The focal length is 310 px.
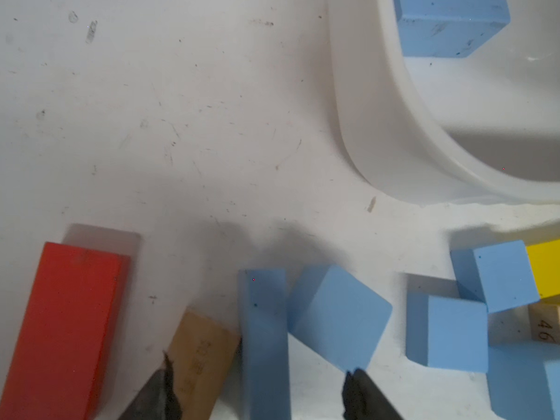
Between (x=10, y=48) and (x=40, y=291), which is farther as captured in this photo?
(x=10, y=48)

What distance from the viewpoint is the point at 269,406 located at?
0.11 m

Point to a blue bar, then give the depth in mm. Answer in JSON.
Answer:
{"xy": [263, 359], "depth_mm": 110}

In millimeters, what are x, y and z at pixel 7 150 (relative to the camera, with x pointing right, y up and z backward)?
(-117, 24, -126)

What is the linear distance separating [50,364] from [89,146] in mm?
83

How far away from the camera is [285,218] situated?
0.495ft

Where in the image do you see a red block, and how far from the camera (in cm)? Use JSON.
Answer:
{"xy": [63, 339], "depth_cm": 10.7}

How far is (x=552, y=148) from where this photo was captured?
0.642 feet

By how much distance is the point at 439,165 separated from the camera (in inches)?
4.21

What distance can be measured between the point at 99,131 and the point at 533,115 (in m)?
0.24

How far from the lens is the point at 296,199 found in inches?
6.06

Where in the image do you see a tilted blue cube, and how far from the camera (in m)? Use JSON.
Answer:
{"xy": [338, 315], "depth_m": 0.118}

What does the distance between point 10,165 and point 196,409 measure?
0.397 feet

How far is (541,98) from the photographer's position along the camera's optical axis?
20.0cm

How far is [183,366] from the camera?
0.12m

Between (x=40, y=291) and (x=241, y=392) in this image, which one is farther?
(x=241, y=392)

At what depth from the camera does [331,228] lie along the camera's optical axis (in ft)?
0.51

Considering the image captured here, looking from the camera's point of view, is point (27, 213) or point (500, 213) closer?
point (27, 213)

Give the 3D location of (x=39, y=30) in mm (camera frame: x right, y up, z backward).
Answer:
(-113, 79, -137)

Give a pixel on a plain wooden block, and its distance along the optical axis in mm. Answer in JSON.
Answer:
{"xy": [200, 354], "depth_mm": 118}

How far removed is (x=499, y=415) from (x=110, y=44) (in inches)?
9.66
